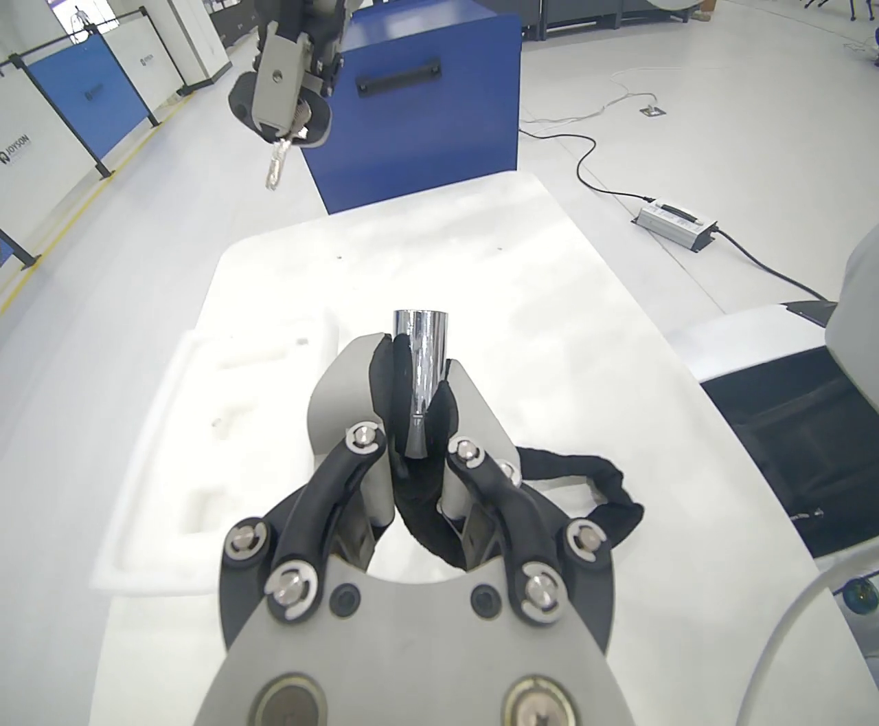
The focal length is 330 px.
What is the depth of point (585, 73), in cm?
239.1
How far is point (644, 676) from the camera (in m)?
0.200
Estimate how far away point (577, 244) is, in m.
0.454
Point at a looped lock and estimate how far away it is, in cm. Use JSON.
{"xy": [621, 500], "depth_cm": 26.2}
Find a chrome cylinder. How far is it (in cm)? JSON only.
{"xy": [421, 344], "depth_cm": 10.8}
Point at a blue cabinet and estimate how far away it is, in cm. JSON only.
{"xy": [427, 103], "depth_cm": 54.8}
